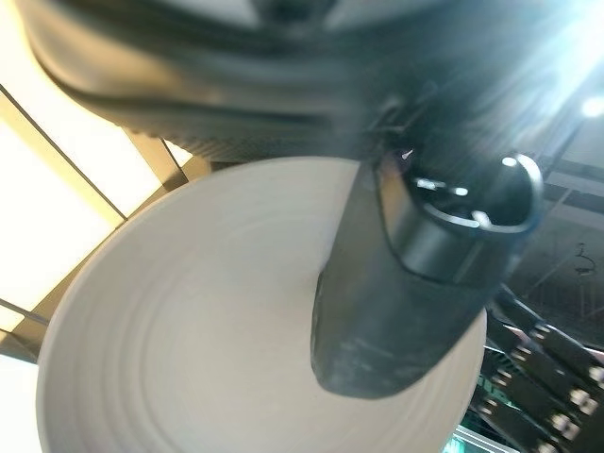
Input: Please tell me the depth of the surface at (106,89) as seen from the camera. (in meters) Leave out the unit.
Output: 0.056
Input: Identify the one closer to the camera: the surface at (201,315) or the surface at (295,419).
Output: surface at (201,315)
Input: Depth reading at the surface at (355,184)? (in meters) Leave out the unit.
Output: 0.067
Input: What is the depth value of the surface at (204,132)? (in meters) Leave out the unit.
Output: 0.061
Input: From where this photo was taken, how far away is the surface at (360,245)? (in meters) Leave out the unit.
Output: 0.067
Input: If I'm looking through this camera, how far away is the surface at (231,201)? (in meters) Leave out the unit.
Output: 0.068
